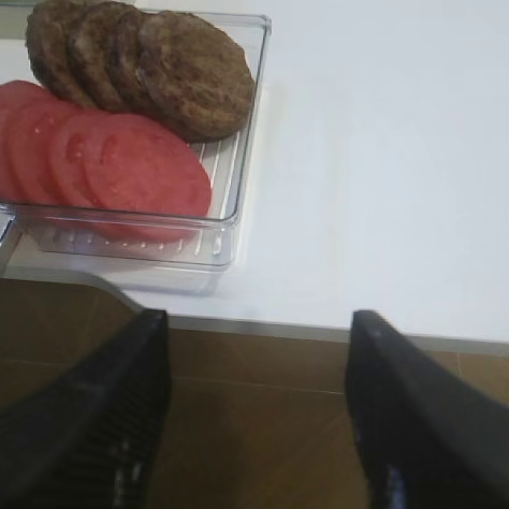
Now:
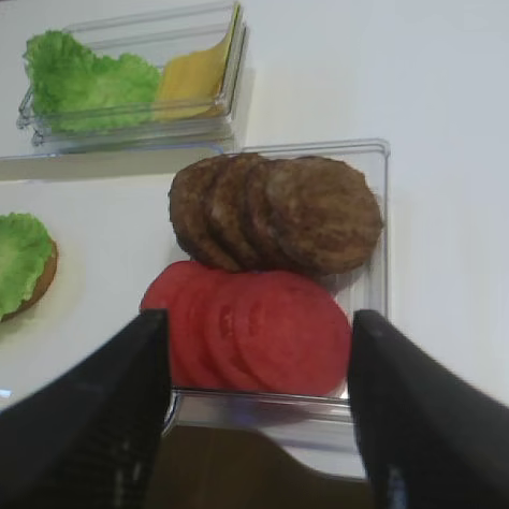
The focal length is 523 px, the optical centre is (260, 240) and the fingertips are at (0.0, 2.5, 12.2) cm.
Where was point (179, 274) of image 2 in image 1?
[26, 92]
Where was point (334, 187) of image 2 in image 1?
[211, 51]
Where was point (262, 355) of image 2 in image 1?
[111, 185]
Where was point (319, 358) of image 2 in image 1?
[175, 205]
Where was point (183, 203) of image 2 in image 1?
[43, 27]
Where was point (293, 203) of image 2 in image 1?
[166, 48]
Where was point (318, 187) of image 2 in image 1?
[195, 45]
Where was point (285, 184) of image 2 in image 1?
[159, 27]
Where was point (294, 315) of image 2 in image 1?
[153, 160]
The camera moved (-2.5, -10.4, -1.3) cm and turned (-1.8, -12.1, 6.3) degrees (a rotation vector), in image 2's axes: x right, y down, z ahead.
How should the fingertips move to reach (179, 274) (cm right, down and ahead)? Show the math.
In image 1: (26, 92)
Lens distortion: small
With the camera's turn undone = (26, 92) rotated by (1.8, 12.1, -6.3) degrees = (133, 104)
Shift in y = 104 - 274 = -170 px
Pixels from centre = 104 - 240 = -136 px
Depth = (focal length * move down - pixels from centre * move ahead) / shift = (523 * (-10.4) - (-136) * (-1.3)) / (-170) = (-5439.2 - 176.8) / (-170) = -5616 / (-170) = 33.0 cm
Right of the camera = (x - centre x) * depth / focal length = (179 - 260) * 33.0 / 523 = -5.1 cm
Down from the camera = (y - centre y) * depth / focal length = (274 - 240) * 33.0 / 523 = 2.1 cm
From the fingertips = (right, down, depth) - fingertips = (-5.1, 2.1, 33.0) - (0.0, 2.5, 12.2) = (-5.1, -0.4, 20.8) cm
Would closing now pinch that exact spot? no
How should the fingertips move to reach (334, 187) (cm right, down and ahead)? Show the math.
In image 1: (211, 51)
Lens distortion: small
With the camera's turn undone = (211, 51) rotated by (1.8, 12.1, -6.3) degrees = (300, 33)
Shift in y = 33 - 187 = -154 px
Pixels from centre = 33 - 240 = -207 px
Depth = (focal length * move down - pixels from centre * move ahead) / shift = (523 * (-10.4) - (-207) * (-1.3)) / (-154) = (-5439.2 - 269.1) / (-154) = -5708.3 / (-154) = 37.1 cm
Right of the camera = (x - centre x) * depth / focal length = (334 - 260) * 37.1 / 523 = 5.2 cm
Down from the camera = (y - centre y) * depth / focal length = (187 - 240) * 37.1 / 523 = -3.8 cm
From the fingertips = (right, down, depth) - fingertips = (5.2, -3.8, 37.1) - (0.0, 2.5, 12.2) = (5.2, -6.3, 24.9) cm
Would closing now pinch that exact spot? no
